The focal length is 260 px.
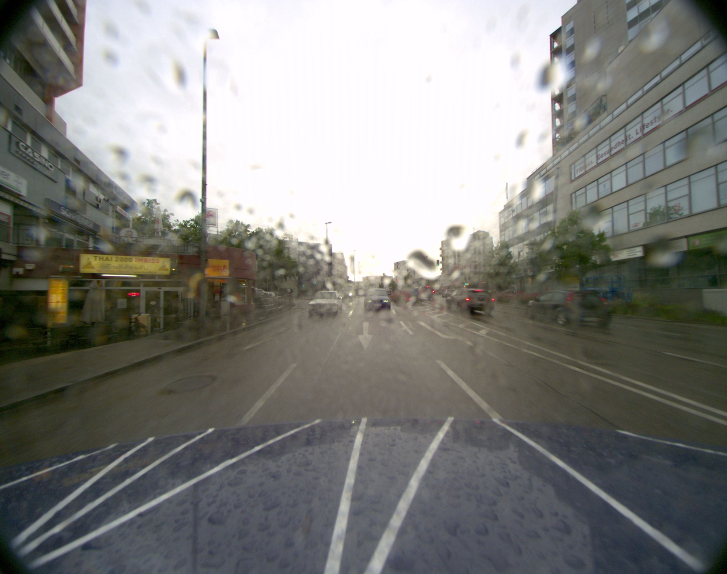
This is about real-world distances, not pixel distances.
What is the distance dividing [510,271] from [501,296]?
13.3m

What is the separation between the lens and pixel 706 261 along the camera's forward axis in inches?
847

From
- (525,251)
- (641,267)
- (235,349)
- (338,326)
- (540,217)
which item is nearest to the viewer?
(235,349)

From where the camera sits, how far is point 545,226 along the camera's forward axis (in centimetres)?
3542

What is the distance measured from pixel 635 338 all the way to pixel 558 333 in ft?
7.44

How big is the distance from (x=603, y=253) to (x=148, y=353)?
108 feet

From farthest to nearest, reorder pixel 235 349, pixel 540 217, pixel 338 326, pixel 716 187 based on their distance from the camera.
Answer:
pixel 540 217 > pixel 716 187 > pixel 338 326 > pixel 235 349

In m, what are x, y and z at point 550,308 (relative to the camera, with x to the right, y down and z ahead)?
(8.00, 0.81, 11.01)

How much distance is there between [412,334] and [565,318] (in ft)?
20.6

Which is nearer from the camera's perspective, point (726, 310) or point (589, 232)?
point (726, 310)

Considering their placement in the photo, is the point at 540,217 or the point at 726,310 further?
the point at 540,217

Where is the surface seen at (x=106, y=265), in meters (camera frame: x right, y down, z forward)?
(-11.13, -1.05, 10.99)

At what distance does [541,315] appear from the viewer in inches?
451

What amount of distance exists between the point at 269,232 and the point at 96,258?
1697 inches

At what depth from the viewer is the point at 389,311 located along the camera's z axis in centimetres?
1638

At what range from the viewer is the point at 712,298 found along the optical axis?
11.4m

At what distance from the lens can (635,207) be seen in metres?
23.1

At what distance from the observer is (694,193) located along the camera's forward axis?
18.5 m

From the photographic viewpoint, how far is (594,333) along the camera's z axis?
8.81 metres

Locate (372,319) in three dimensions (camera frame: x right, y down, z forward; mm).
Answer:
(375, 1493, 12770)

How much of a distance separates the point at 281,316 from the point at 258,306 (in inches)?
216

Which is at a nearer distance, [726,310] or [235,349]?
[235,349]

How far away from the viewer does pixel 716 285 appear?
18.4 metres
